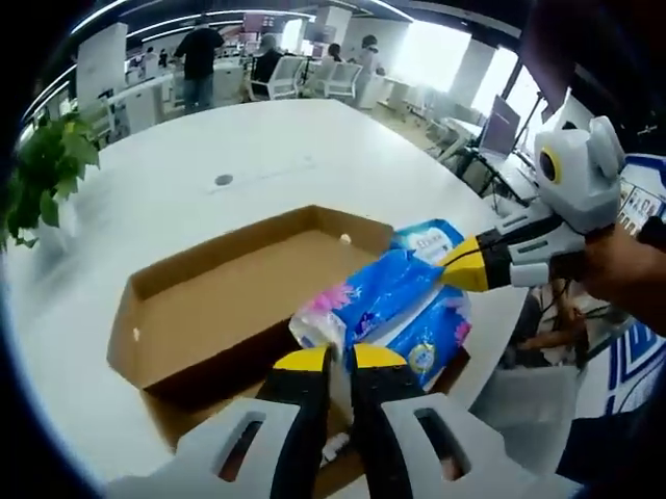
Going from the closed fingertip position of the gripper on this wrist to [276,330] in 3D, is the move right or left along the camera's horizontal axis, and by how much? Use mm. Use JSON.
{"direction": "left", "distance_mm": 56}

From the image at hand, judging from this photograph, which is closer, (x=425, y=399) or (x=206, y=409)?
(x=425, y=399)

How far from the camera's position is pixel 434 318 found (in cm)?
13.4

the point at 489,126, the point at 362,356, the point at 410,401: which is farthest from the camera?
the point at 489,126

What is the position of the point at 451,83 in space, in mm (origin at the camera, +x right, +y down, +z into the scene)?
(2255, -3365, 3143)

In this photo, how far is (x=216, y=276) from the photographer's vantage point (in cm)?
25.0

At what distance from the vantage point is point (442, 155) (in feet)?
6.500

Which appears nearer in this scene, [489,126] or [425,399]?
[425,399]

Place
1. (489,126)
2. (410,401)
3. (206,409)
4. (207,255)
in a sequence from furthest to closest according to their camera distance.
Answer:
(489,126)
(207,255)
(206,409)
(410,401)

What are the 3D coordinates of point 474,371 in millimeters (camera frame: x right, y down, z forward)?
(212, 198, 262)

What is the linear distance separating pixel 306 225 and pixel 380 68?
4667mm

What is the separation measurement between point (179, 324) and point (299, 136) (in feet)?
1.944

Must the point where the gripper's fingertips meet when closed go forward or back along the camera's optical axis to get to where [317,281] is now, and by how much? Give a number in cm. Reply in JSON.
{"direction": "forward", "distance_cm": 10.2}

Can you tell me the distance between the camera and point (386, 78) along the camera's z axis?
130.77 inches

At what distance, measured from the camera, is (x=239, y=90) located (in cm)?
206.9

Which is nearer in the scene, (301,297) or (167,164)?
(301,297)

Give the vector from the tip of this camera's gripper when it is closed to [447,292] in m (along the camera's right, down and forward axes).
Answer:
(0.085, -0.016, 0.028)

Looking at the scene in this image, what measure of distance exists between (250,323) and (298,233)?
185 mm

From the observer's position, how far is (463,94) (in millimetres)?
3128

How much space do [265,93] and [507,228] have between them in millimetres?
2599

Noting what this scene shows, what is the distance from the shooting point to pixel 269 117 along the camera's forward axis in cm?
65.8

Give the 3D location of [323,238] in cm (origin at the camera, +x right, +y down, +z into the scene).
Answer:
(-2.6, -1.3, 31.7)

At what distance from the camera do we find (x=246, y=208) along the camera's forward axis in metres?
0.368

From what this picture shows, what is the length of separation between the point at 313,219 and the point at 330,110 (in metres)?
0.730

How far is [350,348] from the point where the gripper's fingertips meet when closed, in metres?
0.017

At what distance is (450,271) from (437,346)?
0.205ft

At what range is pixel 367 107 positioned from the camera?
3.564 metres
